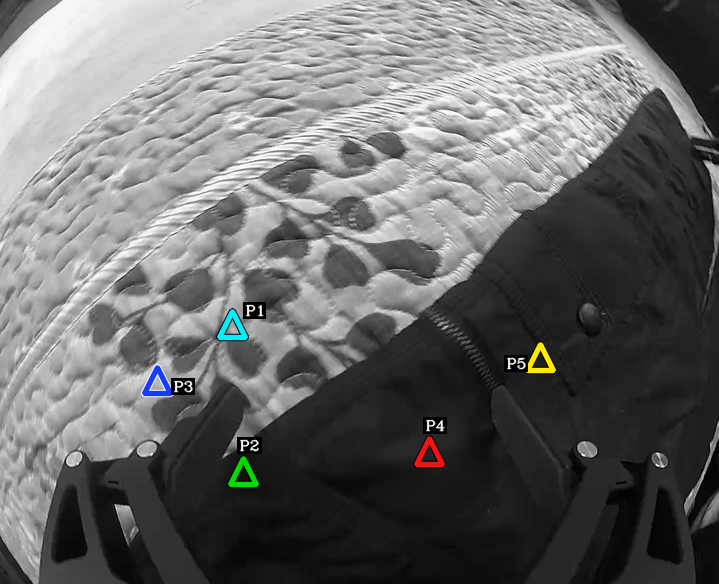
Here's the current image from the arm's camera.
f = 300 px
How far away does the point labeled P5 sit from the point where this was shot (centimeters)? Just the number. 12.1
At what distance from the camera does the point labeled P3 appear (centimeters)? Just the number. 11.0
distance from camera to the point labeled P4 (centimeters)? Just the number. 10.4
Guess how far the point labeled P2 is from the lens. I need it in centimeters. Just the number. 10.3
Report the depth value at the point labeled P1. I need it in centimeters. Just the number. 12.1
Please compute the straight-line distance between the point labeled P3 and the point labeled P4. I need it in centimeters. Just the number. 12.0
